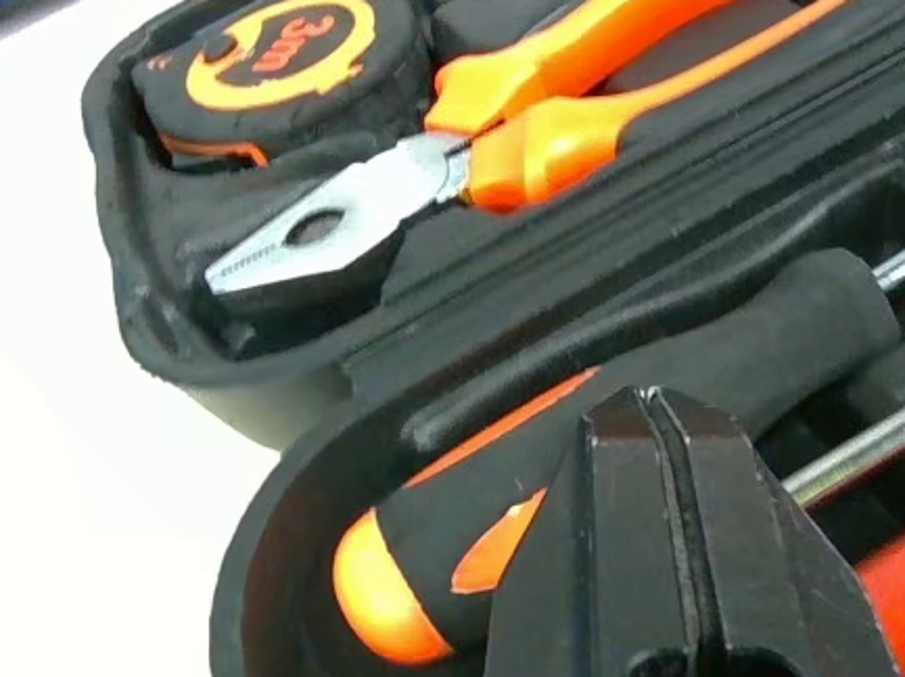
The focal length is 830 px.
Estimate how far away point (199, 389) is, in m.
0.12
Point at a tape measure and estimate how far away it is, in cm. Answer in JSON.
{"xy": [322, 57], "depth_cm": 16.2}
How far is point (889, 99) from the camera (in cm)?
13.2
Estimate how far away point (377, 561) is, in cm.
10.2
